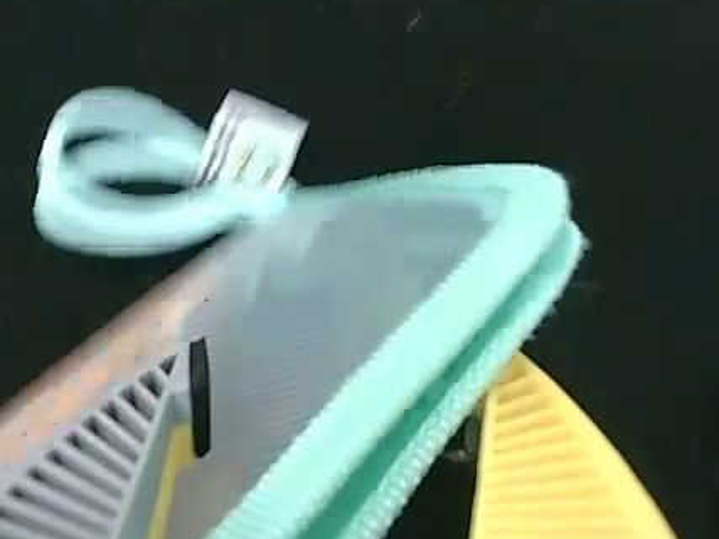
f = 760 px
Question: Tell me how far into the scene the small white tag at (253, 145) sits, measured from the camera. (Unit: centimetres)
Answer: 28.0 cm

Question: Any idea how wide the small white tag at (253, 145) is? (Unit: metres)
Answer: 0.033 m

